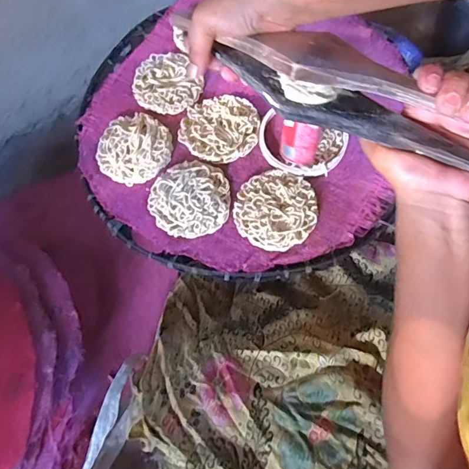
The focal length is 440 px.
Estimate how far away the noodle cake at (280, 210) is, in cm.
41.1
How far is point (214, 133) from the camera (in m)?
0.442
